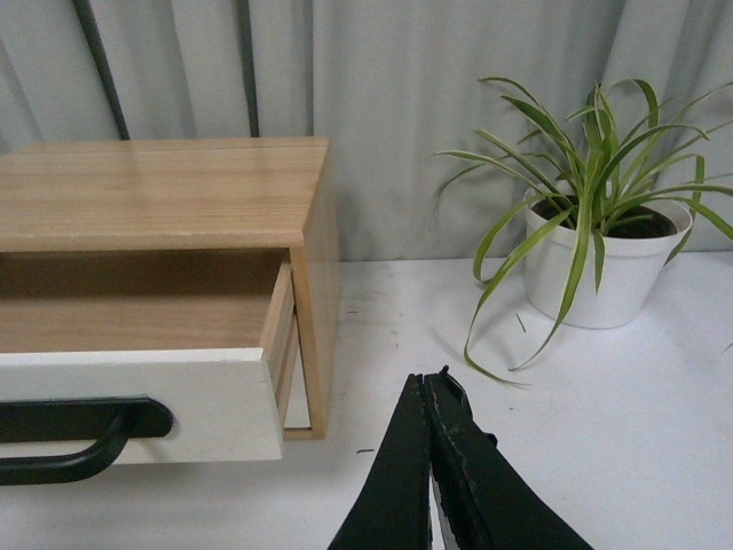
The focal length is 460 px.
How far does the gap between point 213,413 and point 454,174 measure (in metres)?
0.49

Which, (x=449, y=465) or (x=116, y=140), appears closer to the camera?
(x=449, y=465)

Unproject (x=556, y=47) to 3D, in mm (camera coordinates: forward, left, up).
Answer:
(540, -226, 278)

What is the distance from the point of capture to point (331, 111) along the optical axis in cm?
56.9

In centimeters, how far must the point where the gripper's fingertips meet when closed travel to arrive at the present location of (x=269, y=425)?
16.5

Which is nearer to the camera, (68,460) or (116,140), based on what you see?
(68,460)

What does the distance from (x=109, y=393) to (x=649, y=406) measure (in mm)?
478

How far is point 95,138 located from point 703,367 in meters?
0.77

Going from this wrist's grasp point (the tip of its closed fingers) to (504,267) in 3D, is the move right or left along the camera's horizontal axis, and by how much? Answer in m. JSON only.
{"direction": "right", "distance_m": 0.141}

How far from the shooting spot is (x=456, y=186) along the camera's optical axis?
0.64 meters

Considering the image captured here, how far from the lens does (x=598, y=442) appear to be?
420 millimetres

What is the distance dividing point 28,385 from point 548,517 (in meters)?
0.25

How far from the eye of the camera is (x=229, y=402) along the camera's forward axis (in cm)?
23.1

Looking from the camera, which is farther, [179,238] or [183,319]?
[183,319]

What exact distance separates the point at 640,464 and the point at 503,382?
14.1 cm

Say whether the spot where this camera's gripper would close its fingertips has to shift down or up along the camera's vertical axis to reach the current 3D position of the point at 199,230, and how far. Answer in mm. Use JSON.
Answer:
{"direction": "up", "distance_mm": 56}

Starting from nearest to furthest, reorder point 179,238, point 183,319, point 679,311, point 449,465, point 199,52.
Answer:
point 449,465 → point 179,238 → point 183,319 → point 199,52 → point 679,311

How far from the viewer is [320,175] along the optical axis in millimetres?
415

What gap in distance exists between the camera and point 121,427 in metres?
0.23

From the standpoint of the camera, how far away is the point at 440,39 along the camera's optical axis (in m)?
0.53

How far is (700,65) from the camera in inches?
21.24

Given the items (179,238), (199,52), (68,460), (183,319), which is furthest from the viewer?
(199,52)

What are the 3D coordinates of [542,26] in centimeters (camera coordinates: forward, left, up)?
(52.7, -20.4, 29.6)

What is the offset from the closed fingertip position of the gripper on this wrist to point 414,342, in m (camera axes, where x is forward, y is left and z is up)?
(0.448, -0.049, -0.051)

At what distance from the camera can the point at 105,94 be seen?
0.55 metres

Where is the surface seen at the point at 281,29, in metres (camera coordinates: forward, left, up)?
(0.511, 0.097, 0.284)

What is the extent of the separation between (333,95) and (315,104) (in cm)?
2.5
